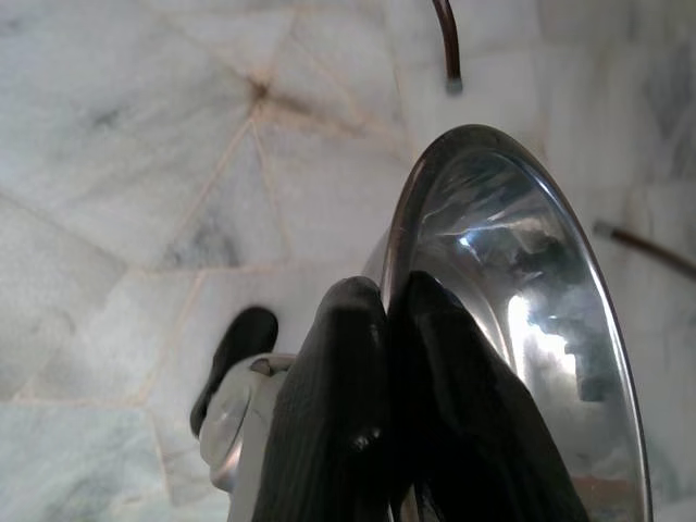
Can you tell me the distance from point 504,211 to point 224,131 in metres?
0.552

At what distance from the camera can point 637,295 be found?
83.7 centimetres

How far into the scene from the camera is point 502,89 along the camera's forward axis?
0.793 metres

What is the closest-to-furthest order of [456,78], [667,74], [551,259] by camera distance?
[551,259] < [456,78] < [667,74]

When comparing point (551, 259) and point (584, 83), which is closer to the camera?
point (551, 259)

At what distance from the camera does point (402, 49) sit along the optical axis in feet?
2.357

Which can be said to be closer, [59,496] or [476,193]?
[476,193]

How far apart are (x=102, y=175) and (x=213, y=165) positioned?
148 millimetres

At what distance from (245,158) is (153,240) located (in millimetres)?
175

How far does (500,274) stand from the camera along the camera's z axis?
19.2 cm

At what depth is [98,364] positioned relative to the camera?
0.593 meters

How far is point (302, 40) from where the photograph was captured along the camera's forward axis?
0.674 meters

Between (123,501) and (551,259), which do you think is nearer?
(551,259)

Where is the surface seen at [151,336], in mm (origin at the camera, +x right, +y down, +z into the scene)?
(-277, 101, 607)

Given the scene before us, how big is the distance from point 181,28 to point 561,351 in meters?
0.671

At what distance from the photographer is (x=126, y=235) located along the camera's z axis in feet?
1.985

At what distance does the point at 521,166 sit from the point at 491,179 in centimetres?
1.4

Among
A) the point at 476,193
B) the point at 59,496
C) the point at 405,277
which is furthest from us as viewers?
the point at 59,496

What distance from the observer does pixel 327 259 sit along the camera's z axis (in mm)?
670

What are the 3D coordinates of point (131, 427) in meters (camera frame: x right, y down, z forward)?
(-0.303, 0.225, 0.599)

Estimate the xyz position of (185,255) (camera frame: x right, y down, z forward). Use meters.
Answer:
(-0.235, -0.012, 0.620)

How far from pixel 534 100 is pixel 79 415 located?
0.894 metres

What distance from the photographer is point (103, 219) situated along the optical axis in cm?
60.0
